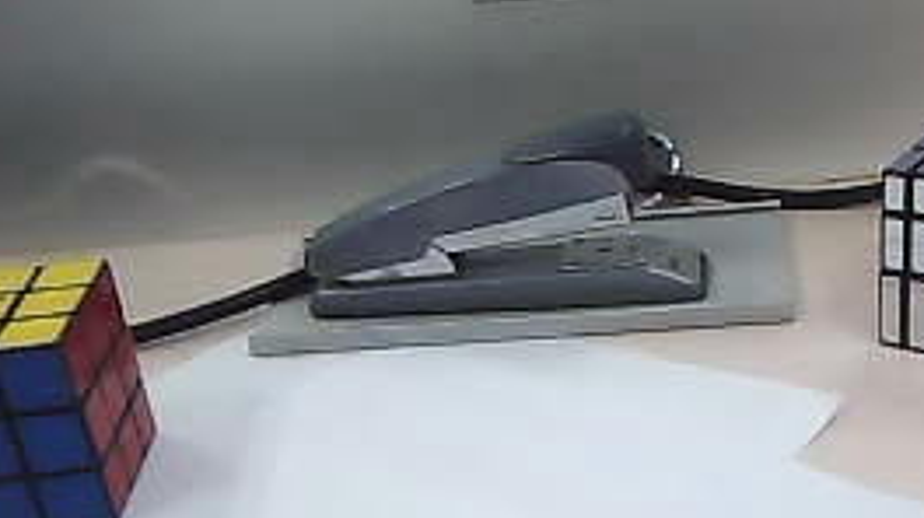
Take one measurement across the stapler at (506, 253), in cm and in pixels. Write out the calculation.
Real size: about 5.0 cm
Opposite edges: (501, 157), (509, 311)
Size in the image = sqrt((509 - 501)^2 + (311 - 157)^2) = 154 px
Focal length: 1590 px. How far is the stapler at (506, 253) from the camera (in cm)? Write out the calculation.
Distance from the camera = focal length * real size / size in the image = 1590 * 5.0 / 154 = 51.6 cm
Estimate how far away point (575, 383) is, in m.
0.488
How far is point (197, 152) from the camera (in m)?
0.611
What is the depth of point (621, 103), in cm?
59.5
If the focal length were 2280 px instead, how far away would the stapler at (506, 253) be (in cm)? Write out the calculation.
Distance from the camera = focal length * real size / size in the image = 2280 * 5.0 / 154 = 74.0 cm
